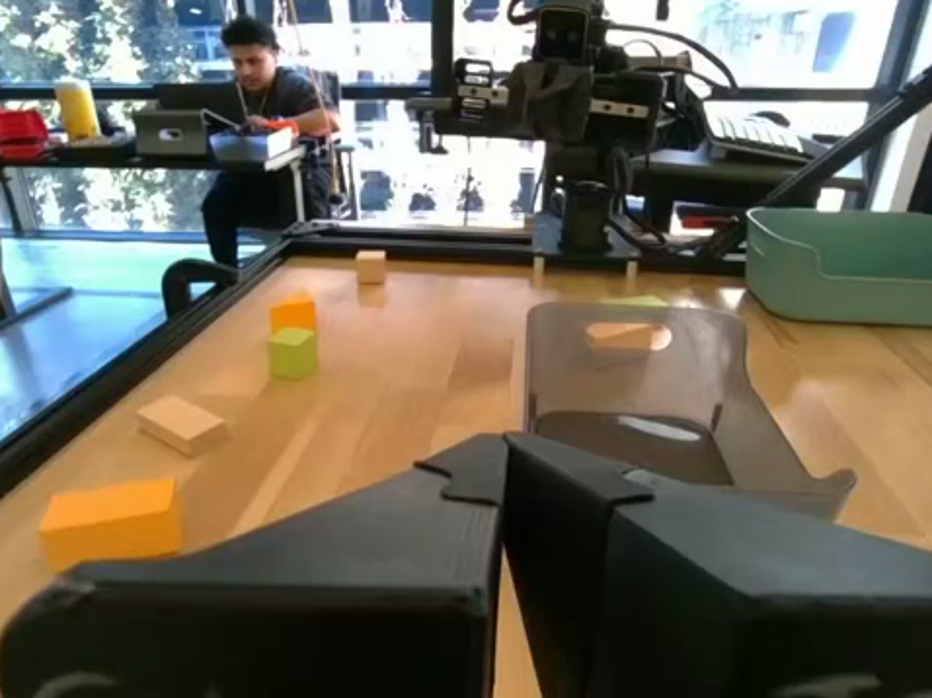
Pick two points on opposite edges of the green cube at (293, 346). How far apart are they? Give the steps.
Actual span ≈ 4.1 cm
Opposite edges: (293, 328), (293, 379)
Span in pixels = 379 - 328 = 51 px
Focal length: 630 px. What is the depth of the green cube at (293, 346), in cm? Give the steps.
Depth = focal length * actual span / span in pixels = 630 * 4.1 / 51 = 50.6 cm
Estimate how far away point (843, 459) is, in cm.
41.2
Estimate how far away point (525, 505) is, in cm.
8.9
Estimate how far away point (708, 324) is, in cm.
42.6
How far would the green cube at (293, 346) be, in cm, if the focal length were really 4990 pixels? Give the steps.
Depth = focal length * actual span / span in pixels = 4990 * 4.1 / 51 = 401.2 cm
